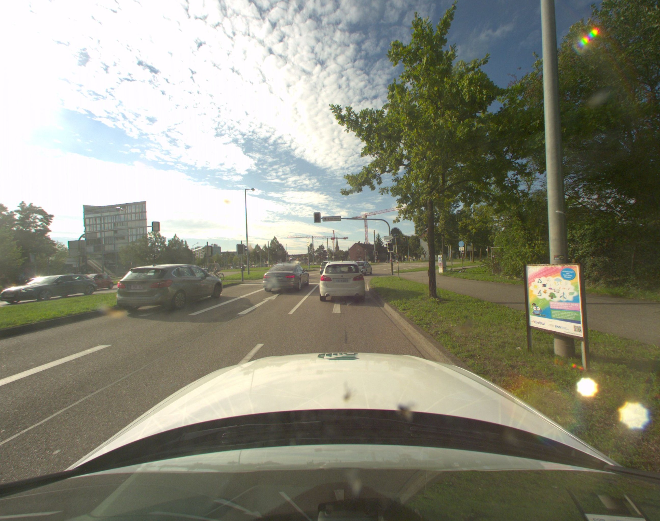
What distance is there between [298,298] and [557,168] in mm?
8892

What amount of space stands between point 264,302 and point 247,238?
62.6ft

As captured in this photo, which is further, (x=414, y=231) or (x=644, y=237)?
(x=414, y=231)

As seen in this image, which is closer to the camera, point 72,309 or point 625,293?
point 625,293

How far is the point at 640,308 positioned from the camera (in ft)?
17.7

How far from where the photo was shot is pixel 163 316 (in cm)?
738

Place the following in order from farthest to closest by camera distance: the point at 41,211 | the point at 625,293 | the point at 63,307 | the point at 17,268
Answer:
the point at 41,211, the point at 17,268, the point at 63,307, the point at 625,293

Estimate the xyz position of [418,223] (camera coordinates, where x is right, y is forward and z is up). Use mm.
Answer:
(11034, 32334, 4589)

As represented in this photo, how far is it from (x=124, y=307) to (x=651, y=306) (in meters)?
14.0

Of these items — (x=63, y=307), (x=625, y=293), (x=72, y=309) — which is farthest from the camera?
(x=63, y=307)

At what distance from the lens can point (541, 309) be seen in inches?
132

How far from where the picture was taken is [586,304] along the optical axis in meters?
6.08

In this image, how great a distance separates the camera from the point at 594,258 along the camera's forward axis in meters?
7.82

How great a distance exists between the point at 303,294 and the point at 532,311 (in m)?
9.38

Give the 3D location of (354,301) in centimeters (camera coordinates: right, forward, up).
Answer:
(73, 928, -157)

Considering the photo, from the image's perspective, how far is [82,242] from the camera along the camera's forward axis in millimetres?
23984

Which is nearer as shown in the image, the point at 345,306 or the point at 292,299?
the point at 345,306

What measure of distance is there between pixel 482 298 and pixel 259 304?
7.73m

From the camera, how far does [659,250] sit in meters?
6.31

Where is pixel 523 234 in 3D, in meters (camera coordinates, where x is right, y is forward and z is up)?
(8.01, 10.49, 1.01)

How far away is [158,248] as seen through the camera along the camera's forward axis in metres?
67.6

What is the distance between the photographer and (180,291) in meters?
8.37

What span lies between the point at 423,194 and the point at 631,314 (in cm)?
490
